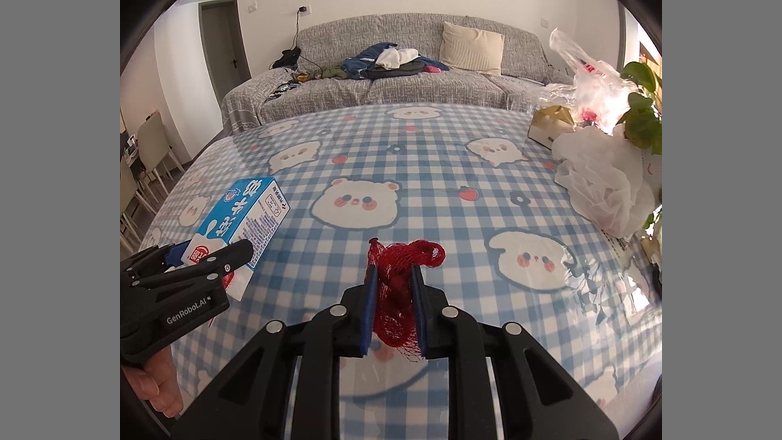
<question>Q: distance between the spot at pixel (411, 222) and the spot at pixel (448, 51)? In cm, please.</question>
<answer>141.8 cm.</answer>
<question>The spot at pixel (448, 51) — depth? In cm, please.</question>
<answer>101.8 cm.</answer>
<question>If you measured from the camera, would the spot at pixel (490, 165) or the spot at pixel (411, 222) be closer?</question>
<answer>The spot at pixel (411, 222).</answer>
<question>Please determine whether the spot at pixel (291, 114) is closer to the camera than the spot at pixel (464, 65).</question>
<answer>Yes.</answer>
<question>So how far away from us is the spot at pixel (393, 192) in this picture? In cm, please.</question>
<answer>24.2 cm.</answer>
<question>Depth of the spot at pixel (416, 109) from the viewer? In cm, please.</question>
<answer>42.0 cm.</answer>
